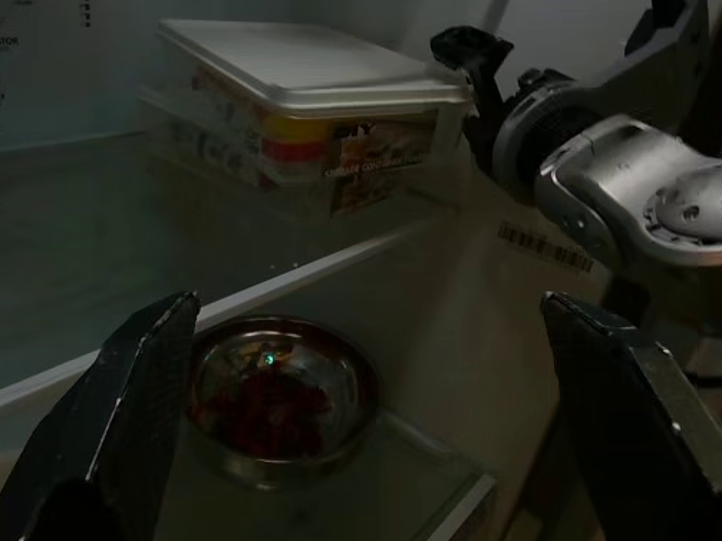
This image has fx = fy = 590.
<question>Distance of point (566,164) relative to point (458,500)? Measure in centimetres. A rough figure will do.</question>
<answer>~33 centimetres</answer>
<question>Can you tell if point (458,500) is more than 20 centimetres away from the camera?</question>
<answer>Yes.</answer>
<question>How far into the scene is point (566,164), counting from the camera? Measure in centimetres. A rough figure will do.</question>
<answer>26 centimetres from the camera.</answer>
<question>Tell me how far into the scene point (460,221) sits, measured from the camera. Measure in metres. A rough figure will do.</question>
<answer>Estimated at 0.47 metres.</answer>
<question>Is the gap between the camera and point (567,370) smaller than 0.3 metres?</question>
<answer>Yes.</answer>
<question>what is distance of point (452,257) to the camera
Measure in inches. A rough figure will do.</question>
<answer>Approximately 19 inches.</answer>
